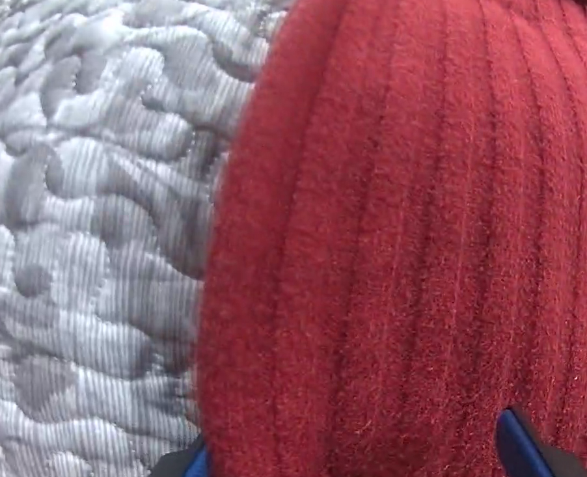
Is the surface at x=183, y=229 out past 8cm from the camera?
Yes
